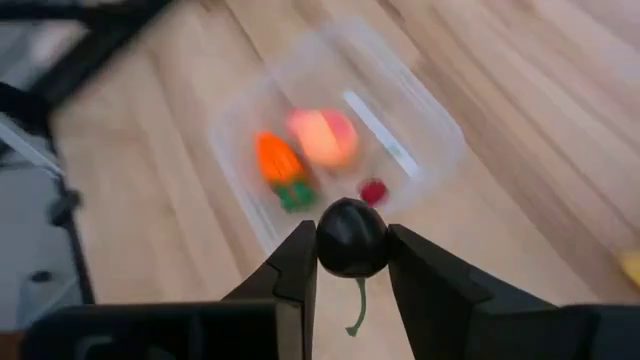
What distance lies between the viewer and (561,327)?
40 millimetres

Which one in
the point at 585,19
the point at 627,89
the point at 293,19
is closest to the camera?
the point at 627,89

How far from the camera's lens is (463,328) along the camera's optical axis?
61mm

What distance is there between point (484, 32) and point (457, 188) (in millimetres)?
151

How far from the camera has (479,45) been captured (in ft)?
0.98

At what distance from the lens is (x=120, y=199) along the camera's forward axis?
41.6 centimetres

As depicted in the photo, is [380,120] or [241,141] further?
[241,141]

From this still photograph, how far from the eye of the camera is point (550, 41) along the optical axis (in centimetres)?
27.8

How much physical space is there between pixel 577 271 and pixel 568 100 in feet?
0.45

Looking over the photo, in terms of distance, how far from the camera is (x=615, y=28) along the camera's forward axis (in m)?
0.26

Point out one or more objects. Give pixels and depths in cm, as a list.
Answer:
- pale apple (324,137): 28.4 cm
- small dark round fruit (351,238): 9.3 cm

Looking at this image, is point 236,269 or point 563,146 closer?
point 563,146

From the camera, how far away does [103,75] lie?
0.49 m

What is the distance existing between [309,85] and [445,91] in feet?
0.46

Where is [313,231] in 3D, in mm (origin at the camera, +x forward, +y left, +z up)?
(98, 1, -15)

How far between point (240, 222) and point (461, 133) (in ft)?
0.77

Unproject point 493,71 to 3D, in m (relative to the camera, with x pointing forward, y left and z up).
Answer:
(0.289, -0.159, 0.099)

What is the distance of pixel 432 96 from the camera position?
303 millimetres
